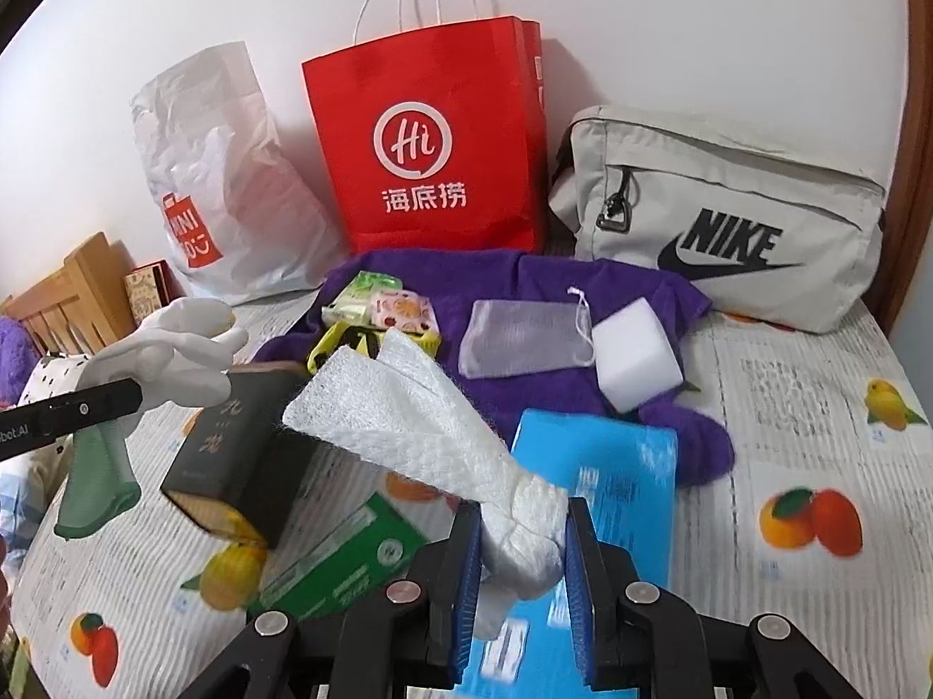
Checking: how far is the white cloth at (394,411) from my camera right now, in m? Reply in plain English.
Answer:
Approximately 0.114 m.
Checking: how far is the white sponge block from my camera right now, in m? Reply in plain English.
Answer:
Approximately 0.269 m.
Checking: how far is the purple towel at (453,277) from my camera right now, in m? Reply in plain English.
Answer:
Approximately 0.421 m.
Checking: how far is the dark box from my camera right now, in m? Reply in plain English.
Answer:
Approximately 0.217 m.
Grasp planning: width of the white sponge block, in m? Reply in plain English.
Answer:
About 0.054 m, judging by the image.
